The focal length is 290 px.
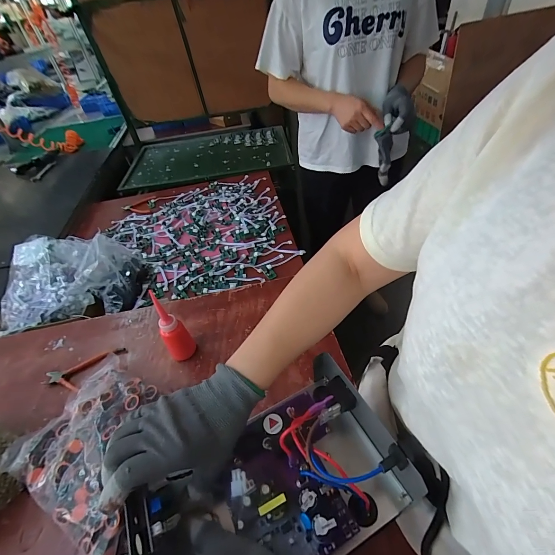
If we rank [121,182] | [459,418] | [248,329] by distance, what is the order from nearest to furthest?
[459,418]
[248,329]
[121,182]

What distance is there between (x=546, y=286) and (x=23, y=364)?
813 millimetres

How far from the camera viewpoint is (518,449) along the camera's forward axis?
0.16 m

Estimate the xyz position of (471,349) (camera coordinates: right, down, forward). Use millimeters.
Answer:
(119, 44, 181)

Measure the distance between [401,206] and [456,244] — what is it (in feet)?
0.22

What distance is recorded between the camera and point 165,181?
1388 mm

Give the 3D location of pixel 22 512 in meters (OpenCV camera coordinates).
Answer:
(-0.365, 0.336, 0.421)

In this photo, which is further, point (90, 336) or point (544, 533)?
point (90, 336)

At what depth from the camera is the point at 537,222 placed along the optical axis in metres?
0.16

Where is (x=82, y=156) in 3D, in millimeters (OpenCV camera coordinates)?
(-1034, -642, 1560)

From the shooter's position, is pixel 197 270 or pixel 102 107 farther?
pixel 102 107

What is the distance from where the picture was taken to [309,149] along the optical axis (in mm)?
1043

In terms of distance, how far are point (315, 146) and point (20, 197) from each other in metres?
1.32

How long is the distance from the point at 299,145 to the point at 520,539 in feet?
3.67

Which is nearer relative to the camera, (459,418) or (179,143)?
(459,418)

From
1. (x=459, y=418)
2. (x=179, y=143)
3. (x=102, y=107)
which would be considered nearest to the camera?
(x=459, y=418)

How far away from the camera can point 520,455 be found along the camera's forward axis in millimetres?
160

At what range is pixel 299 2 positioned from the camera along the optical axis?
761 millimetres

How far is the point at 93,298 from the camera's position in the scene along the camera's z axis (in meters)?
0.78

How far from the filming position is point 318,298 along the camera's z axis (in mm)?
320

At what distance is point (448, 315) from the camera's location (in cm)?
19.6

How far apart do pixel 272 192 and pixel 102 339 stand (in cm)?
81.3

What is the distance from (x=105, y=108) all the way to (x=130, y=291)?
1.89m
